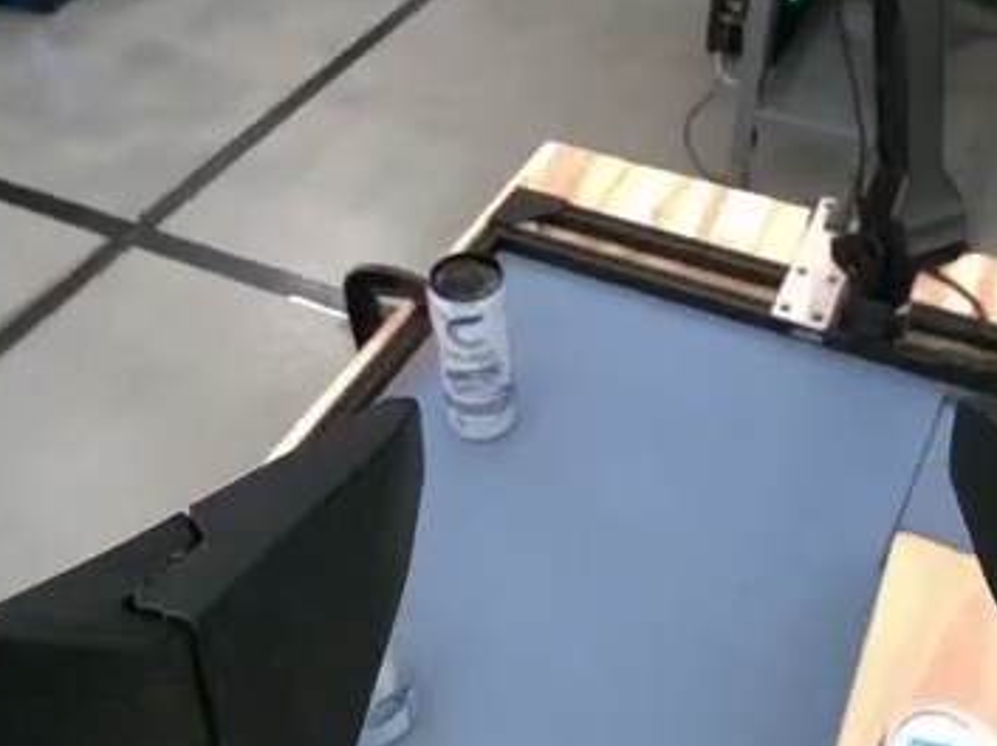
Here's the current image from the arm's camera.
Prompt: Would you mind estimating how wide the slim blue-and-silver canned beverage located at (467, 312) is? Round it.
Response: 2 inches.

Prompt: What's the depth of the slim blue-and-silver canned beverage located at (467, 312) in this frame?
Options: 25 inches | 12 inches
Response: 25 inches

